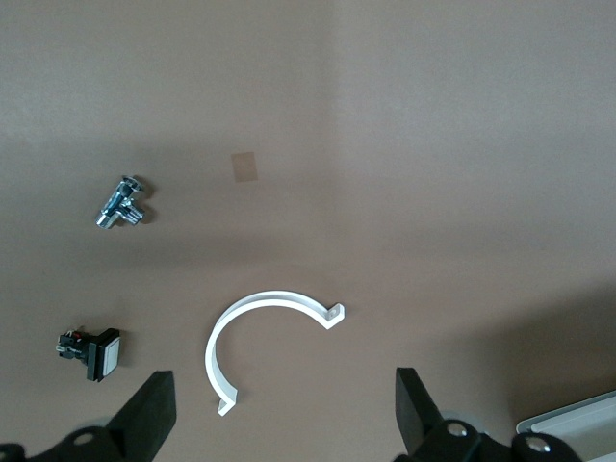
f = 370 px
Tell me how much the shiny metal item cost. I can't tell what it cost from a photo.
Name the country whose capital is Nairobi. Nairobi is the capital of Kenya.
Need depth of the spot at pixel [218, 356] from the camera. Roughly 44.9 centimeters
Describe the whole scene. A few small items are spread out on a plain beige-grey surface, including a shiny metal fitting, a black part with a pale face and a white curved piece. Two black gripper fingers reach in from the bottom edge. Part of a pale, tray-like object shows in the lower right corner.
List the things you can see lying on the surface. Shiny metal fitting, small black part, white curved piece, tan square, part of a pale tray-like object
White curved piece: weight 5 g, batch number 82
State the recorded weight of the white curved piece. 5 g
